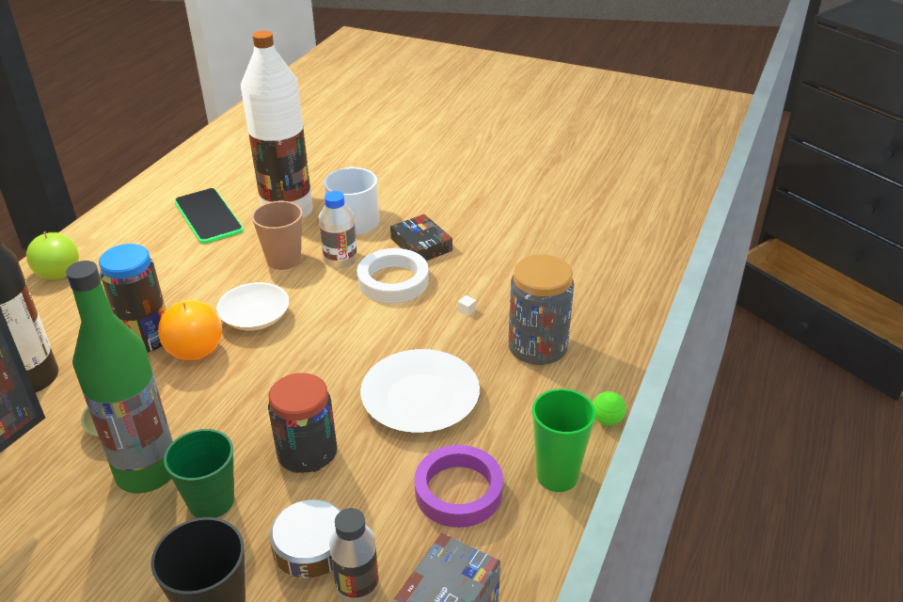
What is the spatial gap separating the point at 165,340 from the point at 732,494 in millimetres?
1286

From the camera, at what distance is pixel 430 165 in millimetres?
1660

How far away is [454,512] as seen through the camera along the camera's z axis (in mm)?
1005

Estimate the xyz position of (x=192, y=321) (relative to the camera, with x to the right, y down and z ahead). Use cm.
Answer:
(-34.6, 2.7, 119.6)

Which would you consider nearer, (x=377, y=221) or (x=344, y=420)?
(x=344, y=420)

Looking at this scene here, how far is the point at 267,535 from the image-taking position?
1.011 m

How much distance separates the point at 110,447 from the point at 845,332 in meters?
1.778

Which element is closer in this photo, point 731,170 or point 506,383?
point 731,170

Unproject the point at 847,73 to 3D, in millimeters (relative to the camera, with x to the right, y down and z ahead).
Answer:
(915, -524, 2068)

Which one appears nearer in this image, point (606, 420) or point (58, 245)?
point (606, 420)

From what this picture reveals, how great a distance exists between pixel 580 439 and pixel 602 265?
475 mm

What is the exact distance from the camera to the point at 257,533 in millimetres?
1013

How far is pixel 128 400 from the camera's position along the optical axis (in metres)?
0.972

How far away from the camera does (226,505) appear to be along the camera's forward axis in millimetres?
1028

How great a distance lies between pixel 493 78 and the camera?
1.952m

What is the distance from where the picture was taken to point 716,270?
1037 mm

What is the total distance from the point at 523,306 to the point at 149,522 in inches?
20.67
